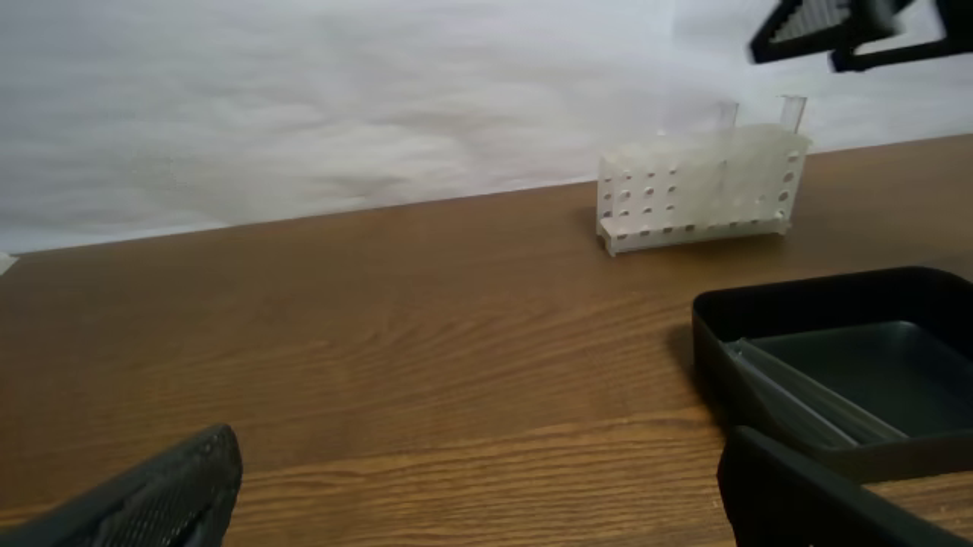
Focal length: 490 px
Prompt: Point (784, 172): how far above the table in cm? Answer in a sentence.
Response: Point (784, 172) is 6.1 cm above the table.

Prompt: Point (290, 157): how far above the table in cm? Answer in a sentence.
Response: Relative to the table, the height of point (290, 157) is 7.7 cm.

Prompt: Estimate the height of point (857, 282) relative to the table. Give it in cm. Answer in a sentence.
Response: Point (857, 282) is 3.6 cm above the table.

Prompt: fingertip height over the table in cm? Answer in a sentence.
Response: The fingertips are 16.3 cm off the table.

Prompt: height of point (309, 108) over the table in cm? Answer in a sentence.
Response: Point (309, 108) is 13.1 cm above the table.

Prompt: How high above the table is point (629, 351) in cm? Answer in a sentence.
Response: Relative to the table, the height of point (629, 351) is 0.0 cm.

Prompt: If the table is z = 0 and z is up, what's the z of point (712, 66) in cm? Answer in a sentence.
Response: Relative to the table, the height of point (712, 66) is 12.5 cm.

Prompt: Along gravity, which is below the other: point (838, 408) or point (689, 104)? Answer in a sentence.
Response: Of point (838, 408) and point (689, 104), point (838, 408) is lower.

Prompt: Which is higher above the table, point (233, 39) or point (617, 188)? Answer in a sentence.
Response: Of point (233, 39) and point (617, 188), point (233, 39) is higher.

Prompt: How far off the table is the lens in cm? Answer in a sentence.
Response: The camera is 24.4 cm above the table.

